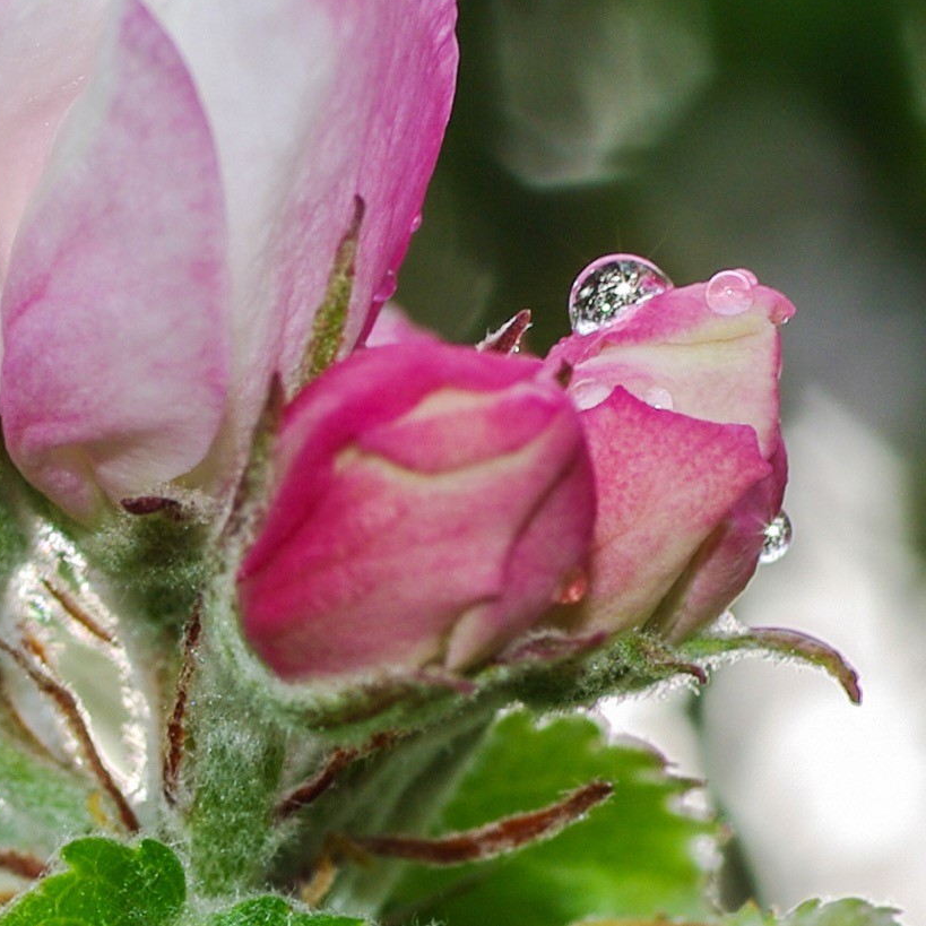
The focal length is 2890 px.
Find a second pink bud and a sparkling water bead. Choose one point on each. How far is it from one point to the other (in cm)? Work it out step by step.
Second pink bud: pixel (418, 512), depth: about 7.2 cm
Sparkling water bead: pixel (612, 291), depth: about 8.5 cm
Gap across the image: about 0.8 cm
Depth gap = 8.5 - 7.2 = 1.3 cm
Total distance = sqrt(gap across the image^2 + depth gap^2) = sqrt(0.8^2 + 1.3^2) = 1.5 cm
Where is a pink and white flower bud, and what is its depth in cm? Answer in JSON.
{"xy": [163, 128], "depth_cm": 7.2}
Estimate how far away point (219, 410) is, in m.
0.077
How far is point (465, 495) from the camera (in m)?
0.072
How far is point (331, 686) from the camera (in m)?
0.074
